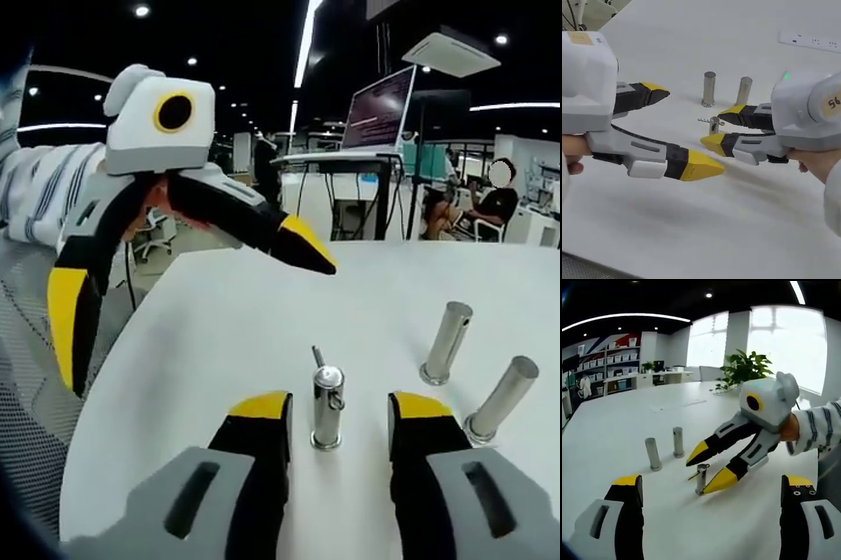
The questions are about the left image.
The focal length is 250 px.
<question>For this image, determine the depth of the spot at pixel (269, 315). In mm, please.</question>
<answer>~251 millimetres</answer>
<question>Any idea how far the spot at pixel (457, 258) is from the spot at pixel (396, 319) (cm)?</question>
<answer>~26.2 centimetres</answer>
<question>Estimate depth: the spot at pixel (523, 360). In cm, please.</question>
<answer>~7.6 centimetres</answer>
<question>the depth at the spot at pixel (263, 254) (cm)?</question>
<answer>~40.7 centimetres</answer>
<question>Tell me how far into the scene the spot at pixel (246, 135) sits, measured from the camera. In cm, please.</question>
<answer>~477.9 centimetres</answer>
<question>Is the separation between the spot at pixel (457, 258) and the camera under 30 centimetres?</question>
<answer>no</answer>
